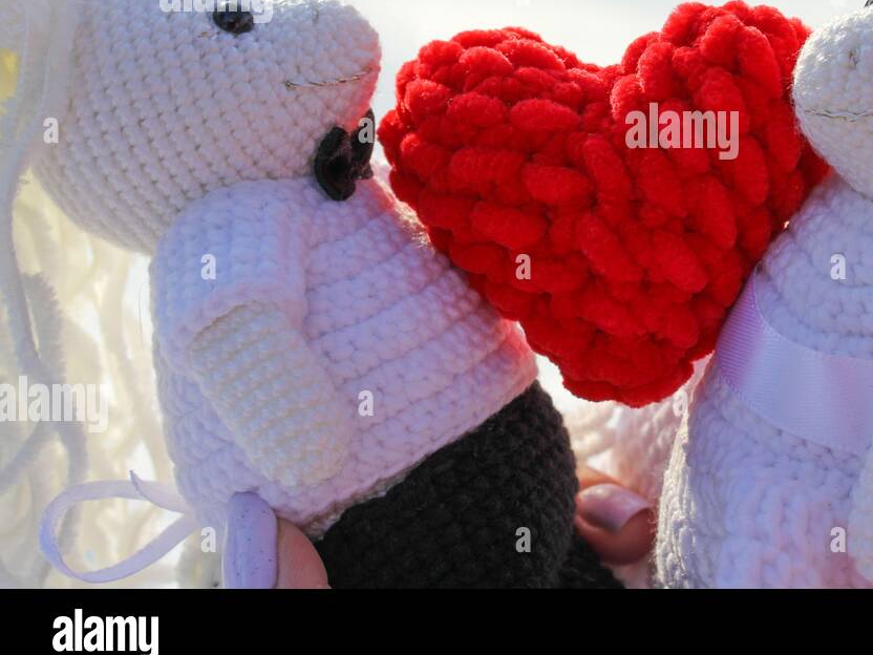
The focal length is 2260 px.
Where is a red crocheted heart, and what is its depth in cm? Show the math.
Position in the image: (600, 190)
Edge pixels: (391, 182), (813, 182)
Span in pixels = 813 − 391 = 422 px
Actual span ≈ 7.5 cm
Depth = focal length × actual span / span in pixels = 2260 × 7.5 / 422 = 40.2 cm
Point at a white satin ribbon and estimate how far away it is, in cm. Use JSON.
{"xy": [830, 391], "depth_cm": 38.7}
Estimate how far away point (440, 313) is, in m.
0.40
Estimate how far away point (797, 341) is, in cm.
39.2
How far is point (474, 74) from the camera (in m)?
0.41
